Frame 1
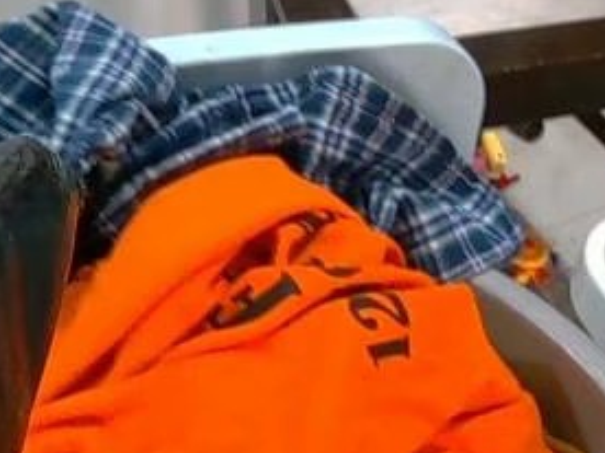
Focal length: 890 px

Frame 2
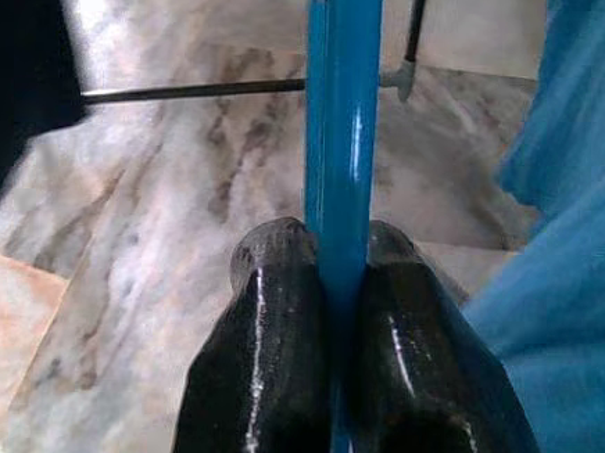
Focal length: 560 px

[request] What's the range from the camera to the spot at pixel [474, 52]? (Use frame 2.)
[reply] Its depth is about 35 inches.
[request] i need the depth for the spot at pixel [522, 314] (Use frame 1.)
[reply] The spot at pixel [522, 314] sits about 14 inches away.
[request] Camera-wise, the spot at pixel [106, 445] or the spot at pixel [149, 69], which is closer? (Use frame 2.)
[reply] The nearer one is the spot at pixel [106, 445].
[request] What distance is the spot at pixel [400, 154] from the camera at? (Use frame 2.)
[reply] 32 inches or so.
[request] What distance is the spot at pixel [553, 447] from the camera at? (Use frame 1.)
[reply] 13 inches from the camera.
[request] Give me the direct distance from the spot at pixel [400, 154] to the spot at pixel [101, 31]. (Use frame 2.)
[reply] Best guess: 20 inches.
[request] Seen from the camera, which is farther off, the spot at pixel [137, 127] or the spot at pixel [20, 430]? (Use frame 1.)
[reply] Farther: the spot at pixel [137, 127]
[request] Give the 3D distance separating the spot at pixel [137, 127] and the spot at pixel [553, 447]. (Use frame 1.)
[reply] Approximately 8 inches.
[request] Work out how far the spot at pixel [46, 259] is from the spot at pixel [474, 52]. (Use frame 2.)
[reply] Looks like 28 inches.
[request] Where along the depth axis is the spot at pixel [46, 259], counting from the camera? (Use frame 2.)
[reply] I'd estimate 29 inches.
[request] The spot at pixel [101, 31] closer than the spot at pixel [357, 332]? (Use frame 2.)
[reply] No
